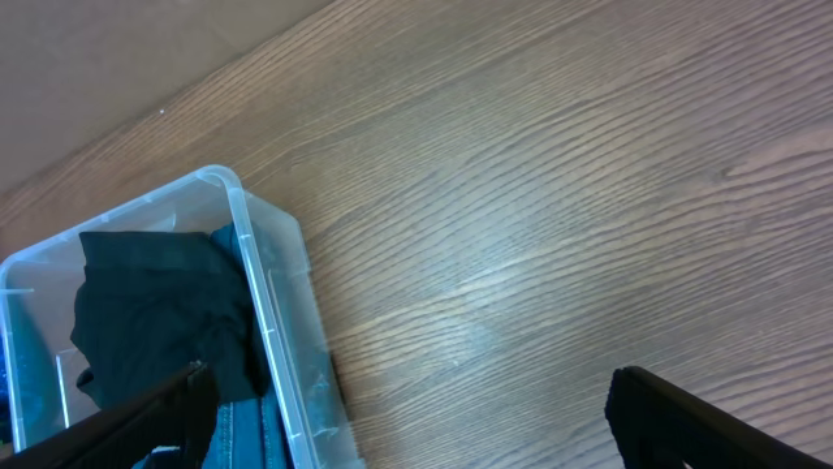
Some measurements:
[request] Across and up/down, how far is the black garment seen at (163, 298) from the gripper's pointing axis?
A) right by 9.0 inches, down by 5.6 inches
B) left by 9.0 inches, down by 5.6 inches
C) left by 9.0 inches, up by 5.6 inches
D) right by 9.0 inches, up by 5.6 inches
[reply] B
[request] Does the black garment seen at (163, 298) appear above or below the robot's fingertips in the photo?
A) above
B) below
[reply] A
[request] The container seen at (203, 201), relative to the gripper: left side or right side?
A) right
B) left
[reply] B
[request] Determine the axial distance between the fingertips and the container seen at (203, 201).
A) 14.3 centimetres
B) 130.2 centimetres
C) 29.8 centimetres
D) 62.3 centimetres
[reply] C
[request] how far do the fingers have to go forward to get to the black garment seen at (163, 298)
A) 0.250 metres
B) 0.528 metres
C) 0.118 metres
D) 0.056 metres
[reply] A
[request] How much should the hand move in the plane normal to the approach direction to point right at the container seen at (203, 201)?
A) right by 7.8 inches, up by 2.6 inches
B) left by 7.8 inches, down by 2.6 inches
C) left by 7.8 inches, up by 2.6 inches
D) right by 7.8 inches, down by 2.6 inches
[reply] B
